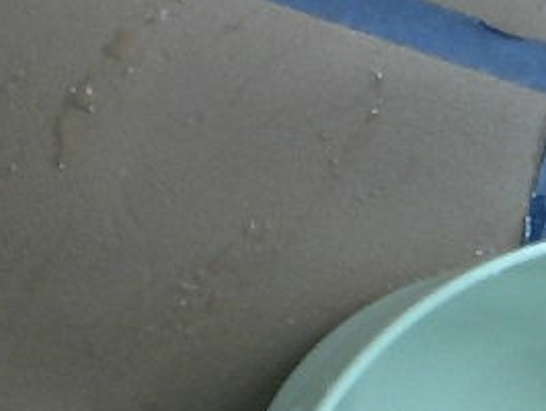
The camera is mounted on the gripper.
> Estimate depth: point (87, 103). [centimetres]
16.8 centimetres
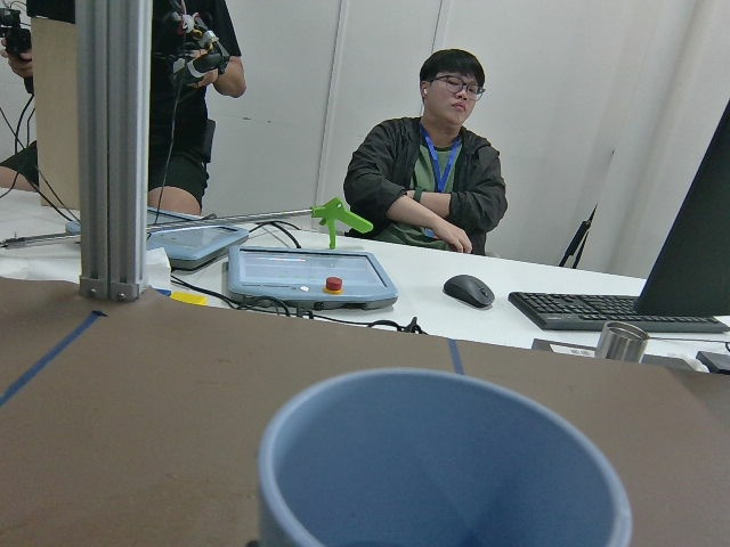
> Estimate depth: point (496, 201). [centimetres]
154.4 centimetres
